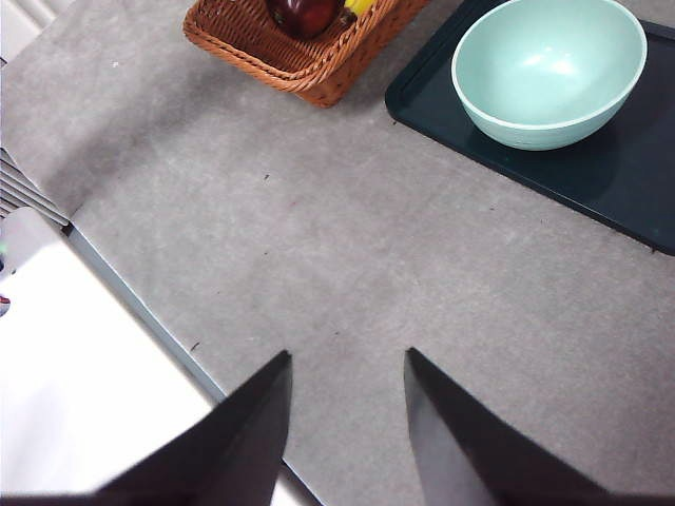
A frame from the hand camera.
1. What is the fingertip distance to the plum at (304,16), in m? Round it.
0.40 m.
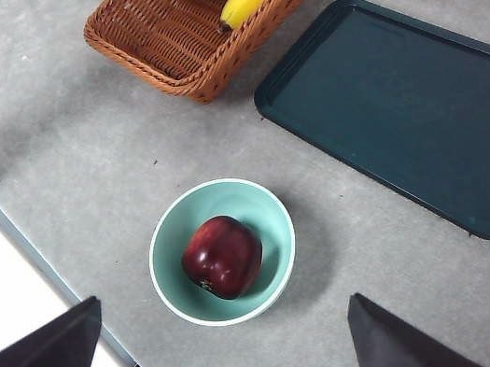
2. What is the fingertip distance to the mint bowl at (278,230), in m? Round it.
0.24 m.
